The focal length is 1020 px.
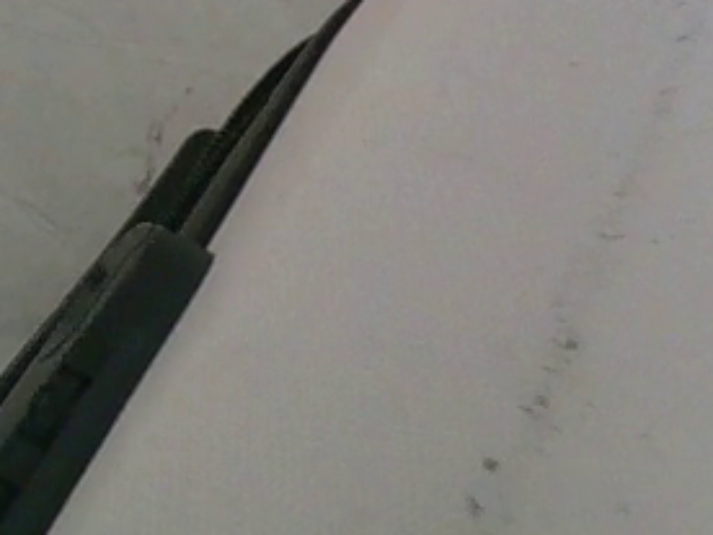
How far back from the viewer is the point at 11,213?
30.3cm

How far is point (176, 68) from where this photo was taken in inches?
13.11

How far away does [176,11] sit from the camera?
13.30 inches

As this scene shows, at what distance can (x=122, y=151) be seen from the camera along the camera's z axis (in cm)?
32.0

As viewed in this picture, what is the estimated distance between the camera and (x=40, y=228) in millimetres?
305

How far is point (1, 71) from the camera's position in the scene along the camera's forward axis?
31.2cm
